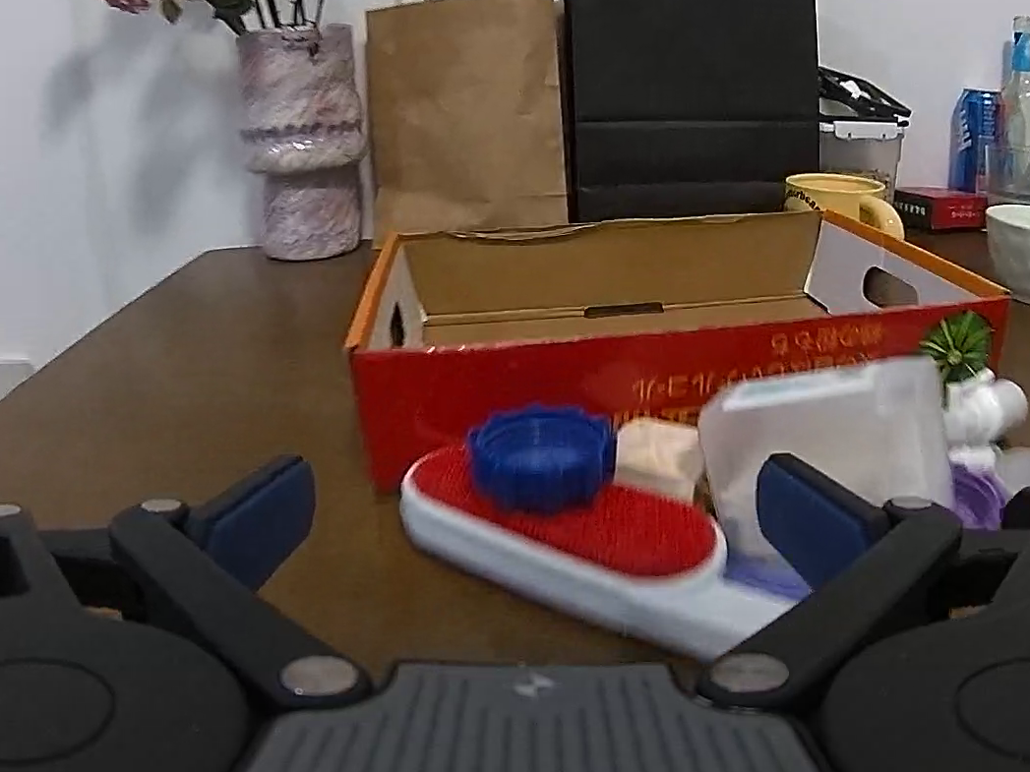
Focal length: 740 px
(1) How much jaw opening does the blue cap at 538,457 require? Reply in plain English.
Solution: I'd say 5.2 centimetres.
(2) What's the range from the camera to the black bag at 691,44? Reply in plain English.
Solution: The depth is 67.9 centimetres.
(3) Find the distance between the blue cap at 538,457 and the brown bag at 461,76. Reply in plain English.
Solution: Approximately 55.8 centimetres.
